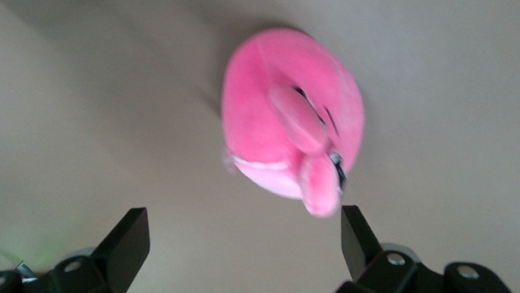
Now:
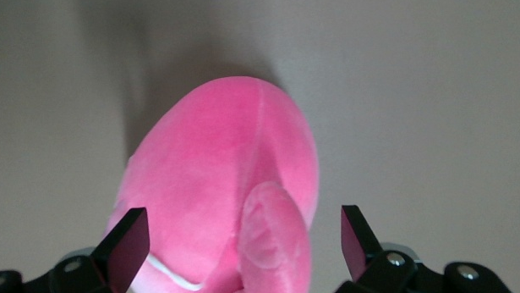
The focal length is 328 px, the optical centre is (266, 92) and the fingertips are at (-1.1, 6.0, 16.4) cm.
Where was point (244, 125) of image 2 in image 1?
[256, 69]
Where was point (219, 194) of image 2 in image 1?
[262, 111]
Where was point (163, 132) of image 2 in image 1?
[224, 102]
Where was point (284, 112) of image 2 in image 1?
[278, 44]
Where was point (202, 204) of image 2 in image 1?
[257, 122]
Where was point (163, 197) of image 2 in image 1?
[239, 131]
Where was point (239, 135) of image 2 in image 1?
[256, 75]
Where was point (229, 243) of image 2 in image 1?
[283, 132]
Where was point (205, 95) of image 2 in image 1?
[232, 68]
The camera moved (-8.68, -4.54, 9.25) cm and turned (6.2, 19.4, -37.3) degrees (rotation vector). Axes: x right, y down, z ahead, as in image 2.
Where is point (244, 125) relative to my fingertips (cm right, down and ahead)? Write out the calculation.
In image 1: (256, 69)
Lens distortion: small
With the camera's turn undone = (256, 69) rotated by (-6.2, -19.4, 37.3) degrees = (153, 64)
Shift in x = 153 - 244 = -91 px
Pixels from centre = 153 - 266 = -113 px
Depth = (focal length * move right - pixels from centre * move ahead) / shift = (328 * (-8.68) - (-113) * 9.25) / (-91) = (-2847.04 - (-1045.25)) / (-91) = -1801.79 / (-91) = 19.8 cm
Right of the camera = (x - centre x) * depth / focal length = (244 - 266) * 19.8 / 328 = -1.3 cm
Down from the camera = (y - centre y) * depth / focal length = (125 - 92) * 19.8 / 328 = 2.0 cm
From the fingertips = (right, down, depth) - fingertips = (-1.3, 2.0, 19.8) - (-1.1, 6.0, 16.4) = (-0.2, -4.0, 3.4) cm
Is that point where the fingertips would close? no
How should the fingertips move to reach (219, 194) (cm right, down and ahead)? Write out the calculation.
In image 1: (262, 111)
Lens distortion: small
With the camera's turn undone = (262, 111) rotated by (-6.2, -19.4, 37.3) degrees = (130, 103)
Shift in y = 103 - 194 = -91 px
Pixels from centre = 103 - 92 = 11 px
Depth = (focal length * move down - pixels from centre * move ahead) / shift = (328 * (-4.54) - 11 * 9.25) / (-91) = (-1489.12 - 101.75) / (-91) = -1590.87 / (-91) = 17.5 cm
Right of the camera = (x - centre x) * depth / focal length = (219 - 266) * 17.5 / 328 = -2.5 cm
Down from the camera = (y - centre y) * depth / focal length = (194 - 92) * 17.5 / 328 = 5.4 cm
From the fingertips = (right, down, depth) - fingertips = (-2.5, 5.4, 17.5) - (-1.1, 6.0, 16.4) = (-1.4, -0.6, 1.1) cm
Is that point where the fingertips would close? maybe
